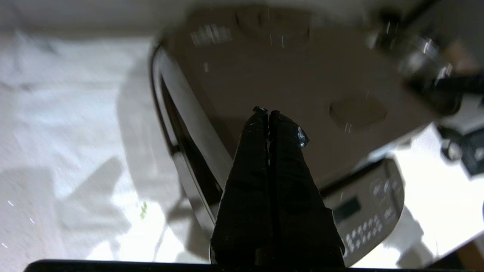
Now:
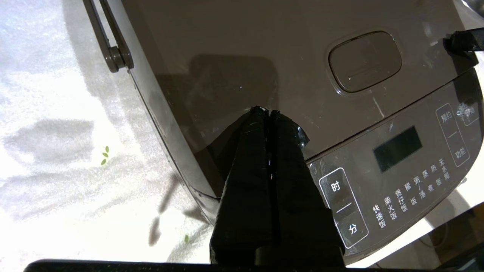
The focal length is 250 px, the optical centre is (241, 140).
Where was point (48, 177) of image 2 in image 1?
[97, 229]
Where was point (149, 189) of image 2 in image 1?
[171, 240]
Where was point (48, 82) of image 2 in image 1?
[104, 157]
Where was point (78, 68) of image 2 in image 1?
[125, 147]
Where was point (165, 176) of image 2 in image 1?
[184, 231]
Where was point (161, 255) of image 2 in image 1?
out of view
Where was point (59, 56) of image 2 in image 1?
[114, 138]
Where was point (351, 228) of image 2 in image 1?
hidden
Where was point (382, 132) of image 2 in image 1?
[333, 201]
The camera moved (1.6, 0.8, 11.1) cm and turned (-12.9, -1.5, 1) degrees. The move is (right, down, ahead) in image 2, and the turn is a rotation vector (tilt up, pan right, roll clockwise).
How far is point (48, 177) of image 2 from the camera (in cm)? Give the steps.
Same point in image 1: (97, 229)
Lens distortion: small
Corrected for the turn = (97, 229) rotated by (12.9, 1.5, -1) degrees = (114, 171)
Parallax in x = 114 - 48 = 66 px
Pixels from centre = 114 - 241 = -127 px
Depth = (focal length * move right - pixels from centre * move ahead) / parallax = (250 * 1.6 - (-127) * 11.1) / 66 = (400 - (-1409.7)) / 66 = 1809.7 / 66 = 27.4 cm
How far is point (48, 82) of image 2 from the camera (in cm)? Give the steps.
Same point in image 1: (104, 157)
Lens distortion: small
Corrected for the turn = (104, 157) rotated by (12.9, 1.5, -1) degrees = (111, 103)
Parallax in x = 111 - 48 = 63 px
Pixels from centre = 111 - 241 = -130 px
Depth = (focal length * move right - pixels from centre * move ahead) / parallax = (250 * 1.6 - (-130) * 11.1) / 63 = (400 - (-1443)) / 63 = 1843 / 63 = 29.3 cm
